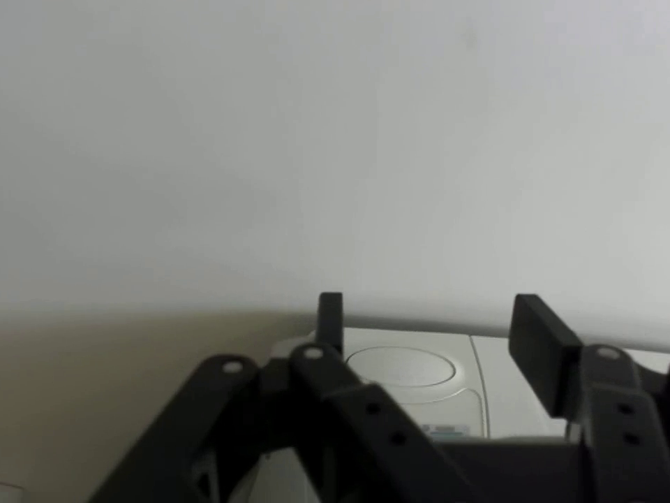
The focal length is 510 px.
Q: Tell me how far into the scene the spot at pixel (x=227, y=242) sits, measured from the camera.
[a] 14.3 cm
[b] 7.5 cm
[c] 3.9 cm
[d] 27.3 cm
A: d
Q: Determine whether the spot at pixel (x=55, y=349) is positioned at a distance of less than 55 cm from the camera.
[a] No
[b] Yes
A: b
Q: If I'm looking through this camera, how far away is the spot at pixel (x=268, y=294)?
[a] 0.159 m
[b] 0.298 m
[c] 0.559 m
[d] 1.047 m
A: b
